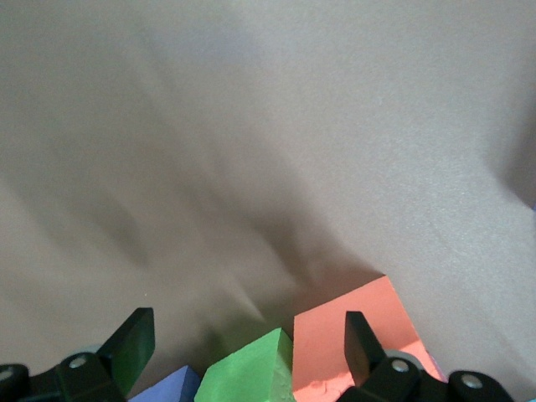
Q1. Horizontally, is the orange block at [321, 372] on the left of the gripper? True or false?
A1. False.

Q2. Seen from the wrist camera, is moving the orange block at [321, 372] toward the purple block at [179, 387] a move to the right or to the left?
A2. Left.

